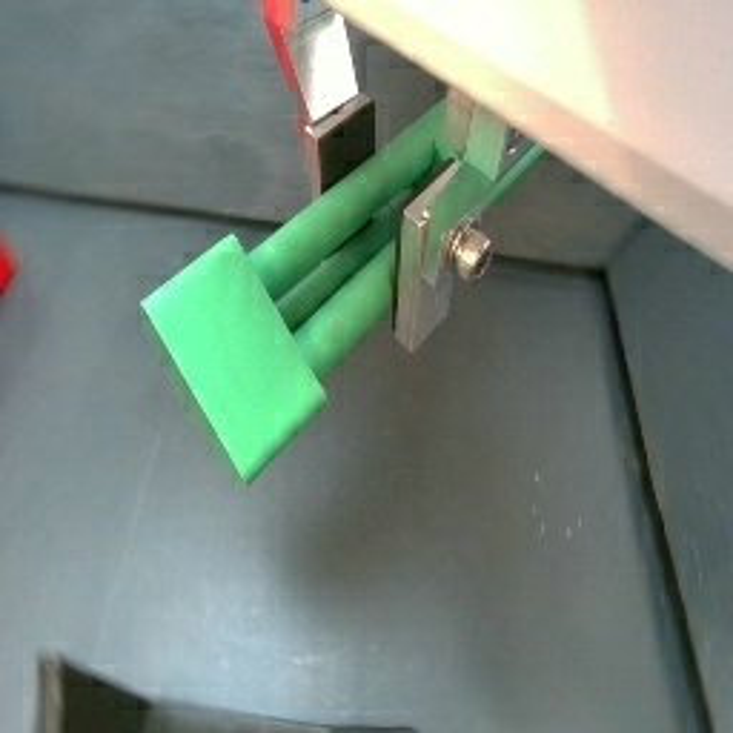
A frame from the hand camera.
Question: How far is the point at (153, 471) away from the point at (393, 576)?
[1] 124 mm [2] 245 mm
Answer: 1

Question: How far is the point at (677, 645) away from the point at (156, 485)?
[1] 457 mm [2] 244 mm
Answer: 2

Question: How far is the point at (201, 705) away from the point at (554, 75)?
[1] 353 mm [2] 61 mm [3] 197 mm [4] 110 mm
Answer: 3

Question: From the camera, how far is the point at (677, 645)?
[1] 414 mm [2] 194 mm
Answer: 2

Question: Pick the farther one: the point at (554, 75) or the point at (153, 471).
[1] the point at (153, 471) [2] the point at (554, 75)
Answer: 1

